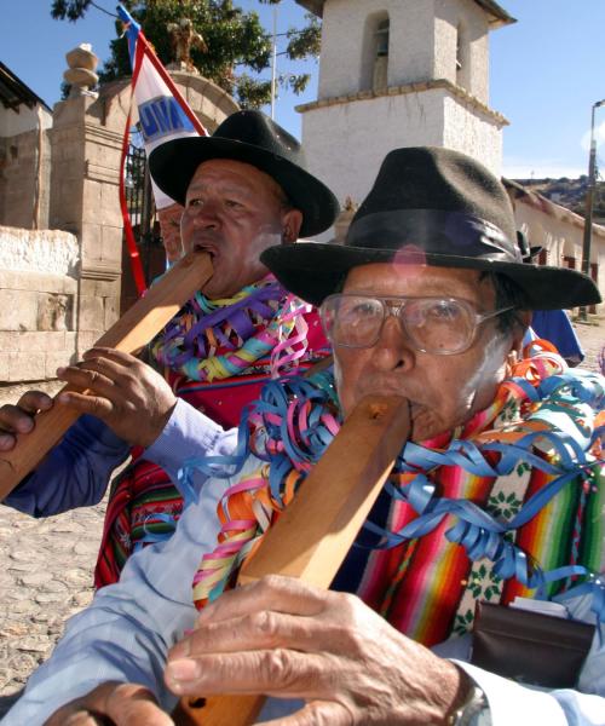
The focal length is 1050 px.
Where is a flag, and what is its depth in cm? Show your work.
Pixel: (151, 119)
Opposite edges: (134, 19), (142, 293)
Span in the image = √((142 − 134)² + (293 − 19)²) = 274 px
Physical span ≈ 48.3 cm
Depth = focal length × physical span / span in the image = 1050 × 48.3 / 274 = 185.1 cm
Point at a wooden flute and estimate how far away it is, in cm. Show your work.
Pixel: (317, 529)
Opposite edges: (201, 725), (395, 396)
Span in the image = √((395 − 201)² + (725 − 396)²) = 382 px
Physical span ≈ 29.2 cm
Depth = focal length × physical span / span in the image = 1050 × 29.2 / 382 = 80.3 cm
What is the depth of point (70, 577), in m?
1.824
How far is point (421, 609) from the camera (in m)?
0.948
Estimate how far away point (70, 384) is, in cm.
107.5
